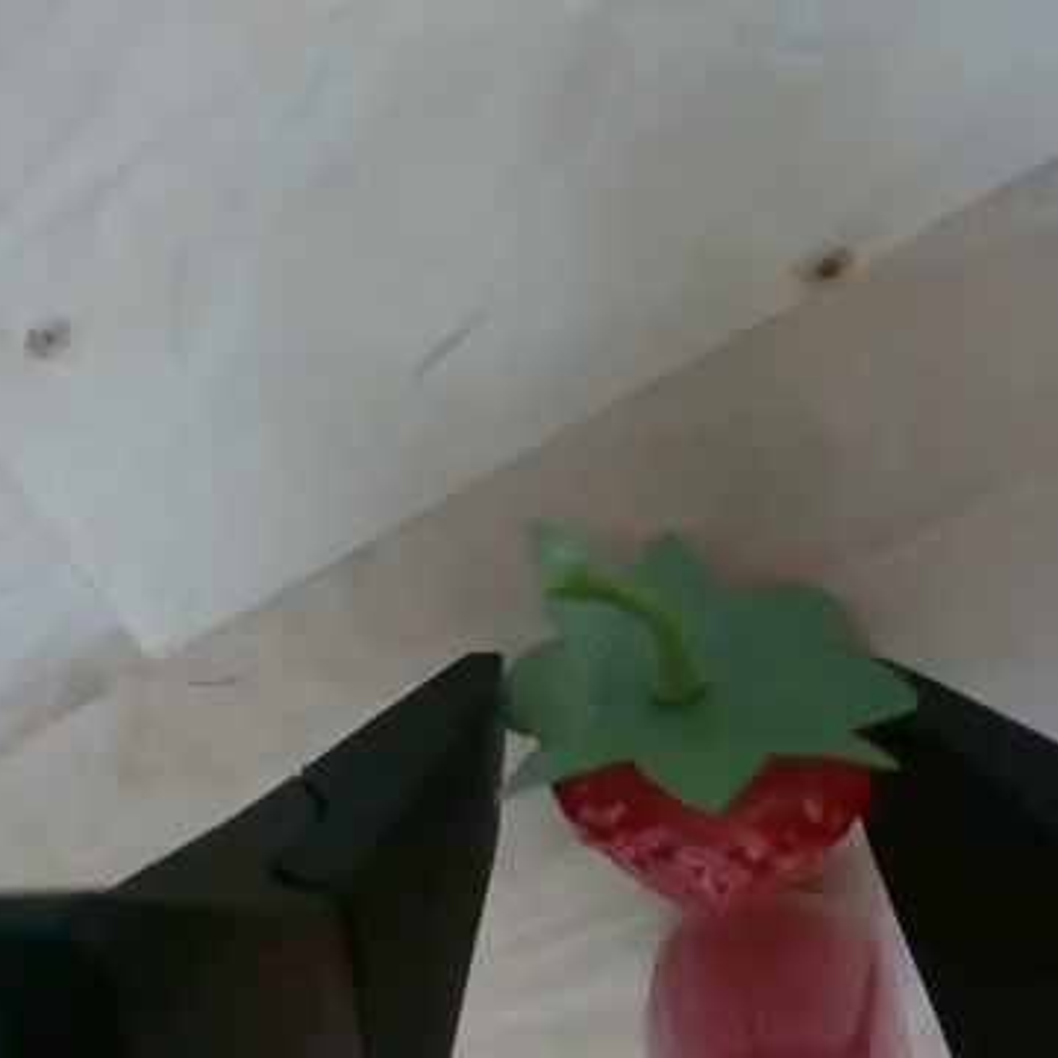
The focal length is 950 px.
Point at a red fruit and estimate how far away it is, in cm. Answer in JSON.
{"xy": [715, 856], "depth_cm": 9.2}
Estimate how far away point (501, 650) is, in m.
0.112
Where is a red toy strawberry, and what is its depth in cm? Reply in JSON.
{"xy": [695, 700], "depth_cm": 9.1}
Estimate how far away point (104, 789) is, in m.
0.125
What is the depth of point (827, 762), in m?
0.090
